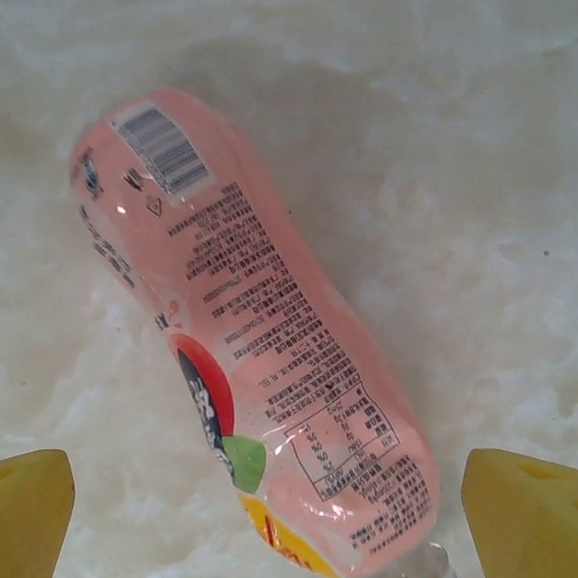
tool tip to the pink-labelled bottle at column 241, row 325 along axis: 2.3 in
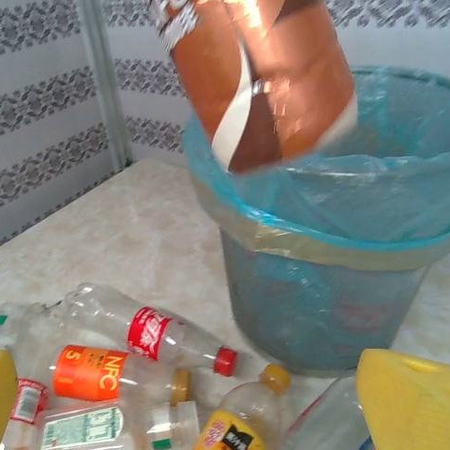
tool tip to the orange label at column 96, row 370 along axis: 8.8 in
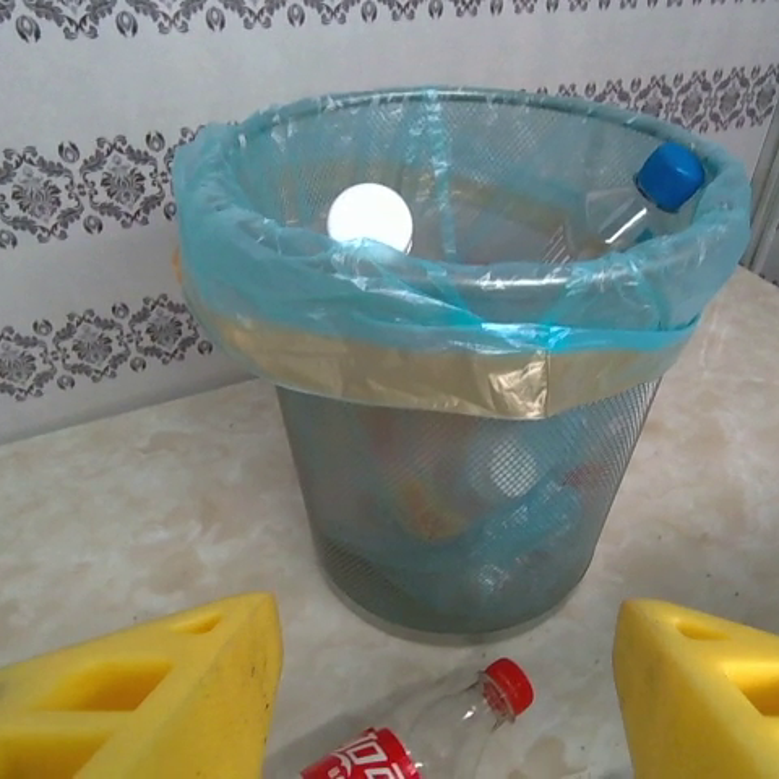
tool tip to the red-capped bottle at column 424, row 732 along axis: 5.8 in
